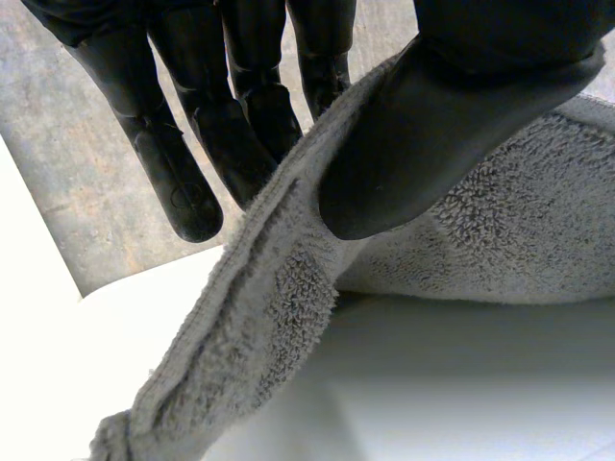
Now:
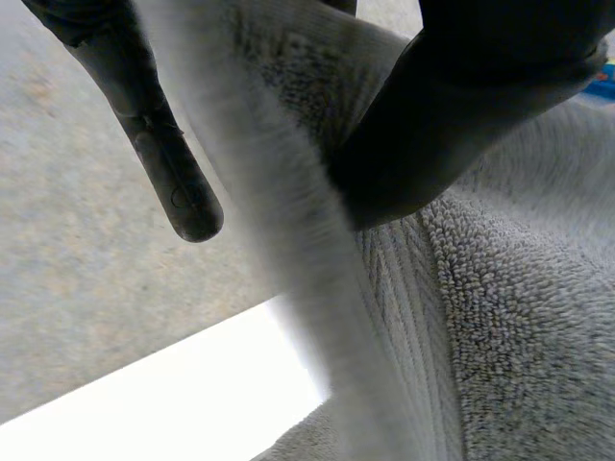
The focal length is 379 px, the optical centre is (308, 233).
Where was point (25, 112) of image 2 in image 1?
out of view
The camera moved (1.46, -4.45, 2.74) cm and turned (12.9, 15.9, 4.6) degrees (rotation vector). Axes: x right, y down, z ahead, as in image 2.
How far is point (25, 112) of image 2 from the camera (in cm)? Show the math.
Same point in image 1: out of view, so can't triangulate
Estimated depth ≈ 50.1 cm
